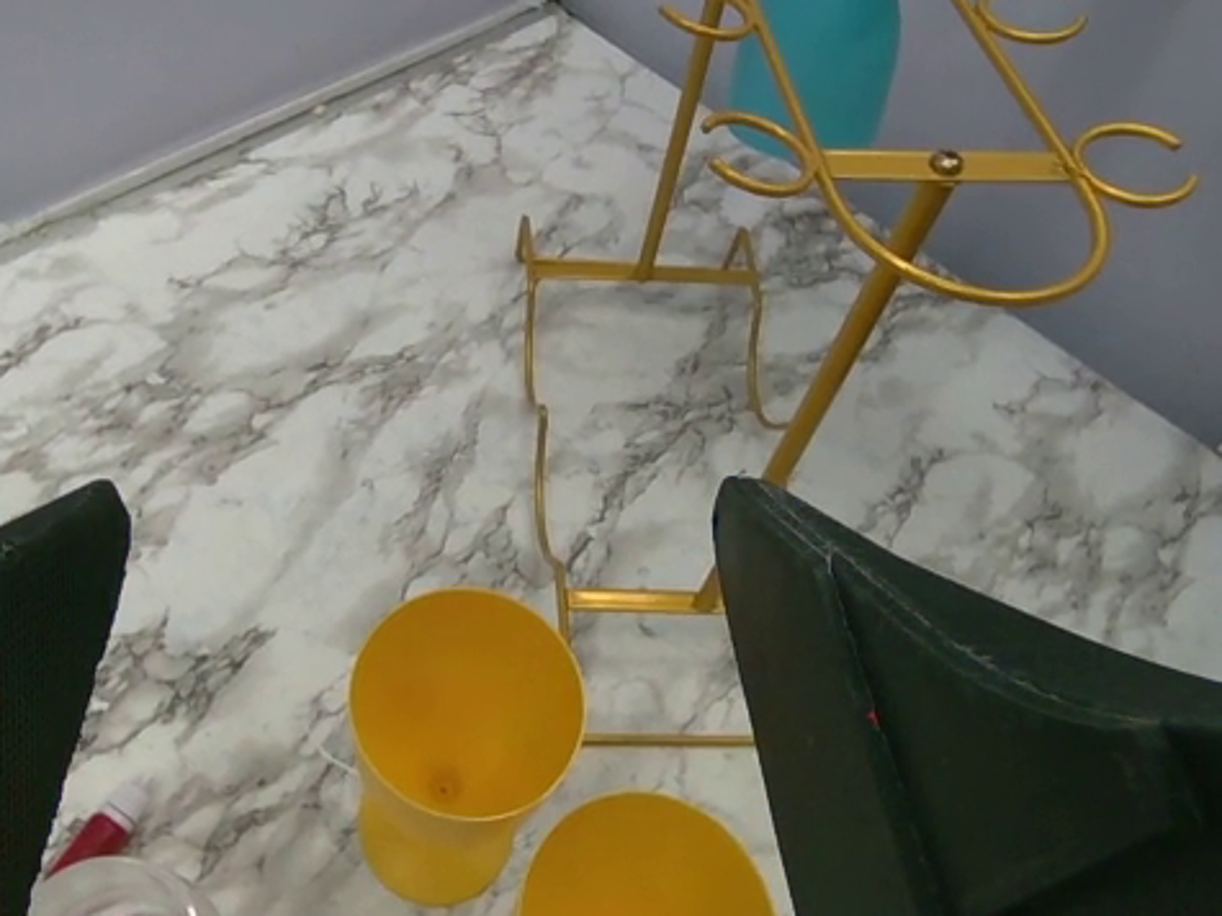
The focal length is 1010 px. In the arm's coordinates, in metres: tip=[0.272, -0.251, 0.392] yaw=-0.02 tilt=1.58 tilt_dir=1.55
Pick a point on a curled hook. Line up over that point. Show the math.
Curled hook: at (1092, 181)
Where the gripper would land: below the picture
Gap right in the picture ≈ 0.195 m
Gap up in the picture ≈ 0.148 m
Picture right, in the arm's axes = (cos(yaw), sin(yaw)) = (cos(-0.02), sin(-0.02)) = (1.000, -0.020)
Picture up, in the arm's axes = (-sin(yaw), cos(yaw)) = (0.020, 1.000)
Move = gap right × picture right + gap up × picture up = 0.195 × (1.000, -0.020) + 0.148 × (0.020, 1.000) = (0.198, 0.144) m
Target = tip + move = (0.272, -0.251) + (0.198, 0.144) = (0.470, -0.107) m
Length of the move = √(0.198² + 0.144²) = 0.245 m
Lined up before the move (within 0.02 m)? 0.245 ≥ 0.02, so no
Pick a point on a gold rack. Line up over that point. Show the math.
Gold rack: at (909, 168)
Where the gripper would land: below the picture
Gap right in the picture ≈ 0.141 m
Gap up in the picture ≈ 0.152 m
Picture right, in the arm's axes = (cos(yaw), sin(yaw)) = (cos(-0.02), sin(-0.02)) = (1.000, -0.020)
Picture up, in the arm's axes = (-sin(yaw), cos(yaw)) = (0.020, 1.000)
Move = gap right × picture right + gap up × picture up = 0.141 × (1.000, -0.020) + 0.152 × (0.020, 1.000) = (0.144, 0.149) m
Target = tip + move = (0.272, -0.251) + (0.144, 0.149) = (0.416, -0.102) m
Length of the move = √(0.144² + 0.149²) = 0.207 m
Lined up before the move (within 0.02 m)? 0.207 ≥ 0.02, so no
